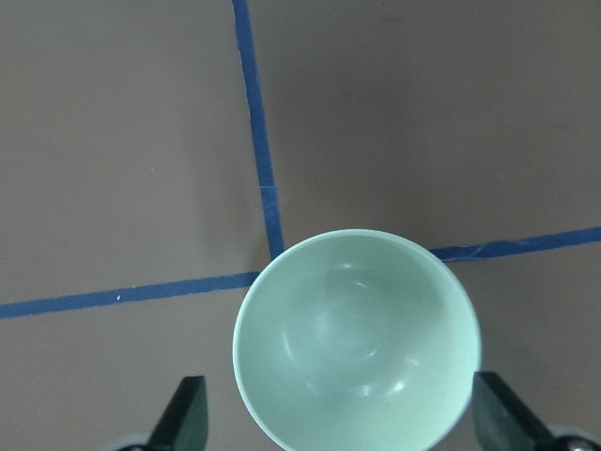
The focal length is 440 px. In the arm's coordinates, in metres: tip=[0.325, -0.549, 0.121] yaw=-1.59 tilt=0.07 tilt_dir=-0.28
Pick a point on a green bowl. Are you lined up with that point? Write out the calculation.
Green bowl: at (358, 334)
Going straight down, the gripper lands at: (321, 309)
Offset right in the image ~ 0.023 m
Offset up in the image ~ -0.017 m
Image right, in the arm's axes = (cos(yaw), sin(yaw)) = (cos(-1.59), sin(-1.59)) = (-0.019, -1.000)
Image up, in the arm's axes = (-sin(yaw), cos(yaw)) = (1.000, -0.019)
Move = offset right * image right + offset up * image up = 0.023 * (-0.019, -1.000) + (-0.017) * (1.000, -0.019) = (-0.017, -0.023) m
Target = tip + move = (0.325, -0.549) + (-0.017, -0.023) = (0.308, -0.572) m
Distance to move = sqrt((-0.017)**2 + (-0.023)**2) = 0.029 m
Lined up (within 0.02 m)? 0.029 >= 0.02, so no
